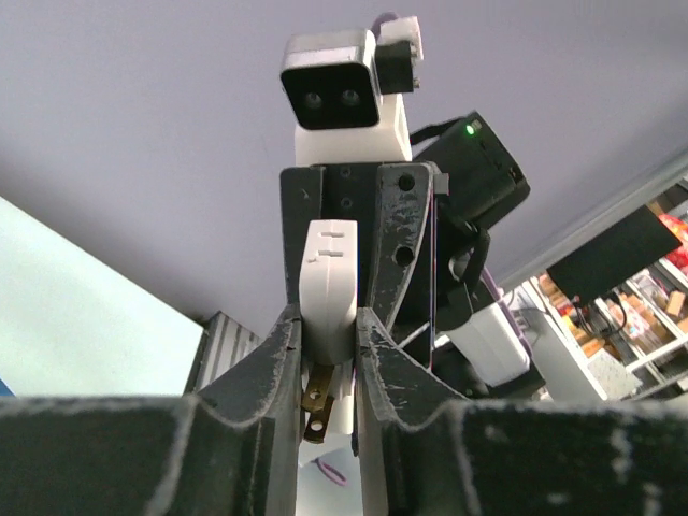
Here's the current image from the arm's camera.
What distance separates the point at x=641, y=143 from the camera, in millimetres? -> roughly 696 mm
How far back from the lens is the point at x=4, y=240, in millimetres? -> roughly 604 mm
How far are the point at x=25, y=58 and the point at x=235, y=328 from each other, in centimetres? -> roughly 51.5 cm
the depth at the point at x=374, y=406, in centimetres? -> roughly 7.4 cm
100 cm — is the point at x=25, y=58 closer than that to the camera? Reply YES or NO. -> YES
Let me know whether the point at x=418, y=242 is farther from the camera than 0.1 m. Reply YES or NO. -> YES
